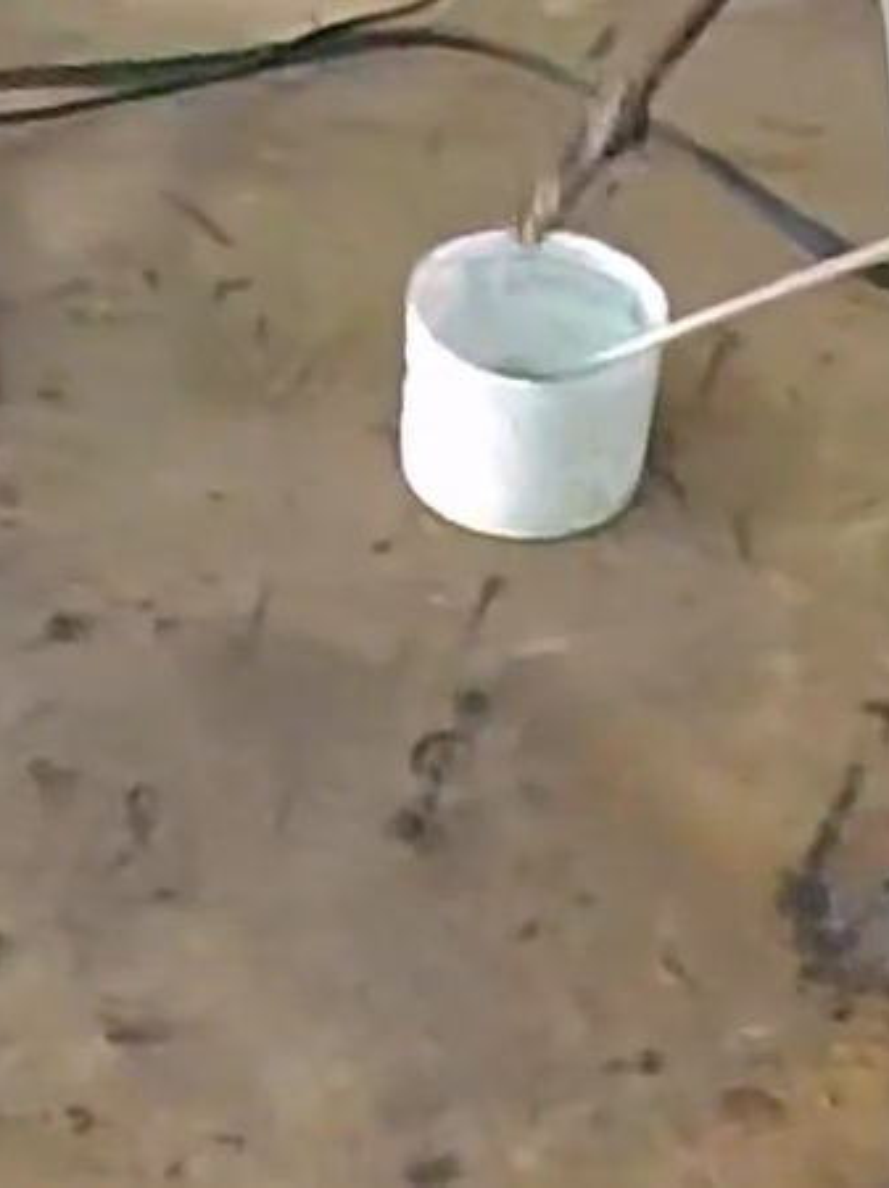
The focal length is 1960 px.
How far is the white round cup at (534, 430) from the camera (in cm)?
50.9
